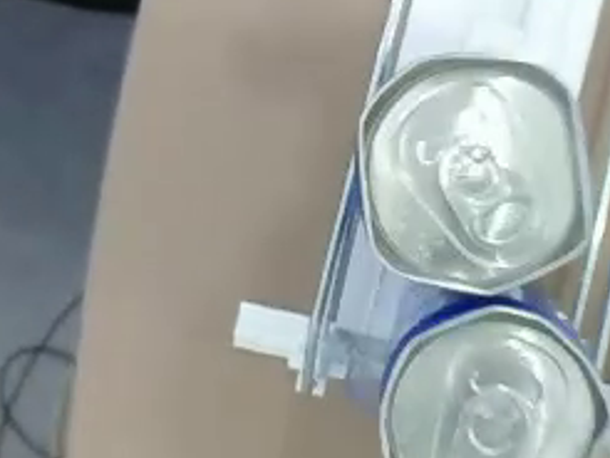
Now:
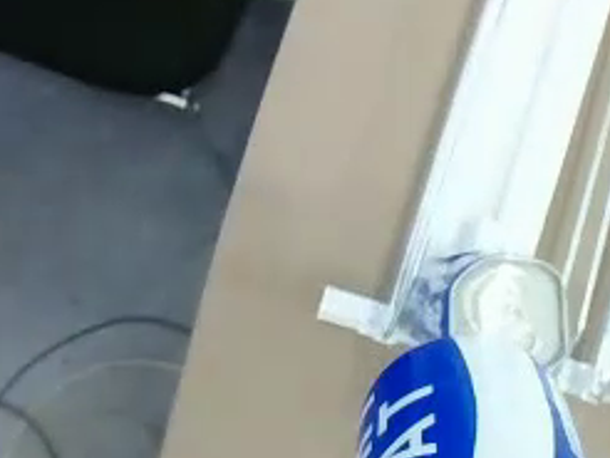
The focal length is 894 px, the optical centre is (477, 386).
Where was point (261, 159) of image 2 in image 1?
[137, 130]
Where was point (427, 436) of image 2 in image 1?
out of view
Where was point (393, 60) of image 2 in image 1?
out of view
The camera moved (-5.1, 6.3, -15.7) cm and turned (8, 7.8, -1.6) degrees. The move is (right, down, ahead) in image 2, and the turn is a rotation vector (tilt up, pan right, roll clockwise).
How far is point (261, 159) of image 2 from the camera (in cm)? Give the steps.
Match in image 1: (137, 130)
Lens distortion: too large to triangulate
Depth ~ 45.4 cm
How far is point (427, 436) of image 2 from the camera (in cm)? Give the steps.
Match in image 1: out of view, so can't triangulate
Depth ~ 15.7 cm
